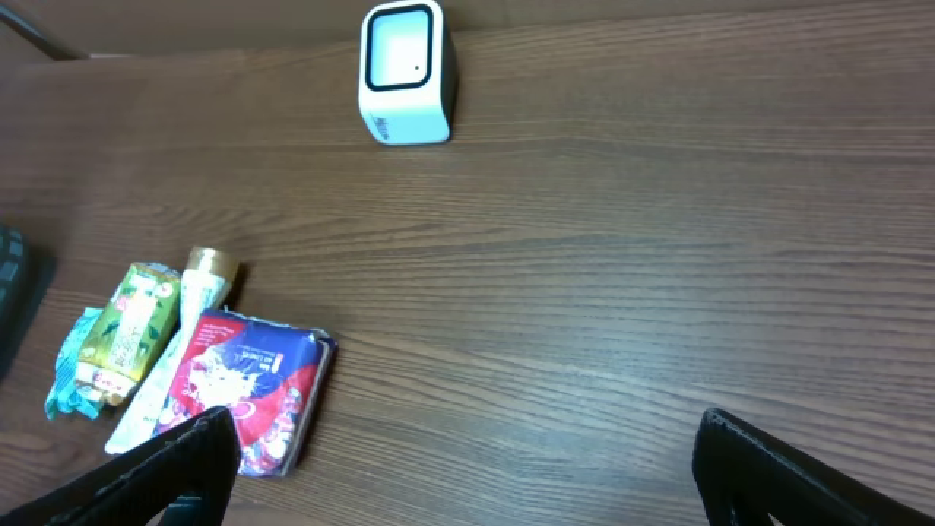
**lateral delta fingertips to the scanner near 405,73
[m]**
left by 0.060m

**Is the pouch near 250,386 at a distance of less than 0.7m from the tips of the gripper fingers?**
yes

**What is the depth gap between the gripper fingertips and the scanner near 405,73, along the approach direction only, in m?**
about 0.429m

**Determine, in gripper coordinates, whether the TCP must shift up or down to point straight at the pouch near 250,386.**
down

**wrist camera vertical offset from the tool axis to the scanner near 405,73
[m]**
up by 0.045m

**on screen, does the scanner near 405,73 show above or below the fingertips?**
above

